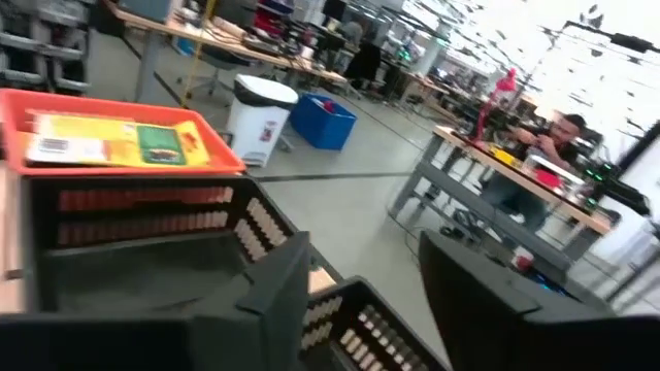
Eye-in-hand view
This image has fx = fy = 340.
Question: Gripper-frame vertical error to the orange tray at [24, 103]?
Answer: Move 2.7 centimetres up.

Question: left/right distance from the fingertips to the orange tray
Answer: Roughly 24.8 centimetres left.

